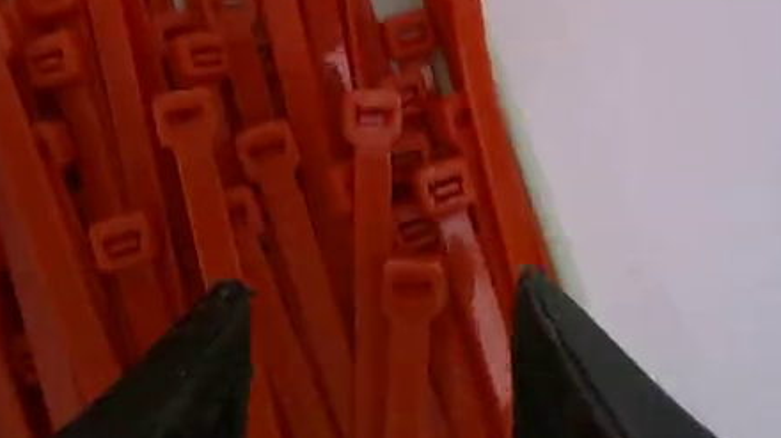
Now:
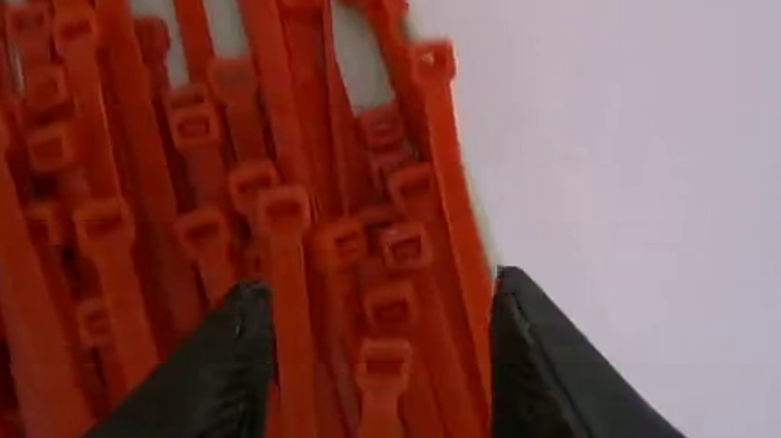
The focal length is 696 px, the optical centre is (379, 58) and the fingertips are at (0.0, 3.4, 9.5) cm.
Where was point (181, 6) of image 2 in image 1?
out of view
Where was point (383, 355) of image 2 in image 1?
[410, 279]
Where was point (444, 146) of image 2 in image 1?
[475, 62]
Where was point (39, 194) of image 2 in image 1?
[42, 108]
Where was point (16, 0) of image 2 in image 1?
out of view
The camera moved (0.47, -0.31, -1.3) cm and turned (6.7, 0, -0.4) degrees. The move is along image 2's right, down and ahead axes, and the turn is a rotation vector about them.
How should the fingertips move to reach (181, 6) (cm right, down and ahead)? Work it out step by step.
Same point in image 1: out of view, so can't triangulate
Depth ≈ 14.3 cm
Right of the camera = (x - centre x) * depth / focal length = (181 - 379) * 14.3 / 696 = -4.1 cm
Down from the camera = (y - centre y) * depth / focal length = (6 - 58) * 14.3 / 696 = -1.1 cm
From the fingertips = (right, down, depth) - fingertips = (-4.1, -1.1, 14.3) - (0.0, 3.4, 9.5) = (-4.1, -4.5, 4.8) cm
Between the fingers? no
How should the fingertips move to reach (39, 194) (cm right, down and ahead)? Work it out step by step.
Same point in image 1: (42, 108)
Lens distortion: small
Corrected for the turn = (42, 108) rotated by (-6.7, 0, 0.4) degrees = (36, 188)
Shift in y = 188 - 194 = -6 px, too small to triangulate
Depth ≈ 12.3 cm
Right of the camera = (x - centre x) * depth / focal length = (39 - 379) * 12.3 / 696 = -6.0 cm
Down from the camera = (y - centre y) * depth / focal length = (194 - 58) * 12.3 / 696 = 2.4 cm
From the fingertips = (right, down, depth) - fingertips = (-6.0, 2.4, 12.3) - (0.0, 3.4, 9.5) = (-6.0, -1.0, 2.8) cm
Between the fingers? no
